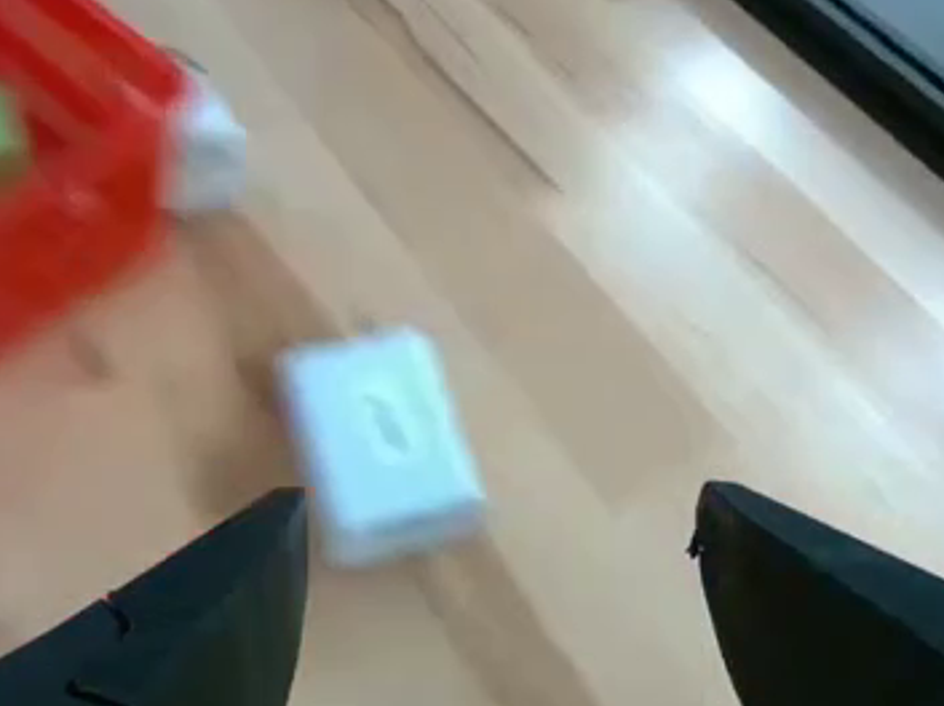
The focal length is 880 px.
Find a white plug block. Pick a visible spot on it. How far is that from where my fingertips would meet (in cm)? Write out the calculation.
Where the fingertips would meet: pixel (526, 538), depth ≈ 10.9 cm
White plug block: pixel (386, 461), depth ≈ 20.3 cm
Forward = object depth − fingertip depth = 20.3 − 10.9 = 9.4 cm
Right of the fingertips ≈ -2.3 cm
Down from the fingertips ≈ -0.2 cm
Distance = √(forward² + right² + down²) = √(9.4² + (-2.3)² + (-0.2)²) = 9.7 cm
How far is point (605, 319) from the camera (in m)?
0.261
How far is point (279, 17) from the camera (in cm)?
31.6
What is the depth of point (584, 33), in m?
0.331
